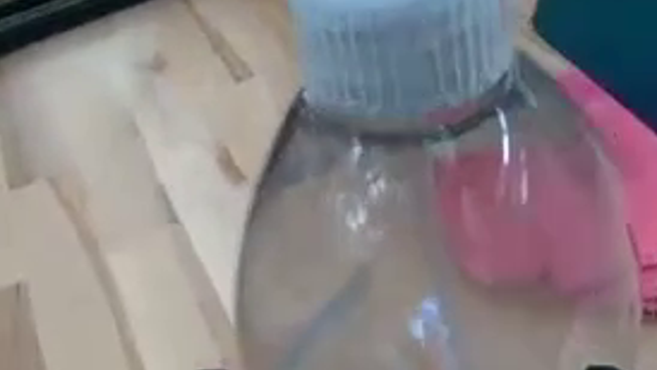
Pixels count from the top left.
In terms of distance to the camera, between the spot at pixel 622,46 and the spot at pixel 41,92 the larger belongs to the spot at pixel 41,92.
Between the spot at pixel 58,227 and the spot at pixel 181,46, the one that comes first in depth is the spot at pixel 58,227.
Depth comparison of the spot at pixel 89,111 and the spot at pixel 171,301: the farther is the spot at pixel 89,111.
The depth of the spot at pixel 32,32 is 66 centimeters.
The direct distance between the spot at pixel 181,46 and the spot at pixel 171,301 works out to 27 centimeters.
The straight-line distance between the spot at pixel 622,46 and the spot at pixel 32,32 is 49 centimeters.
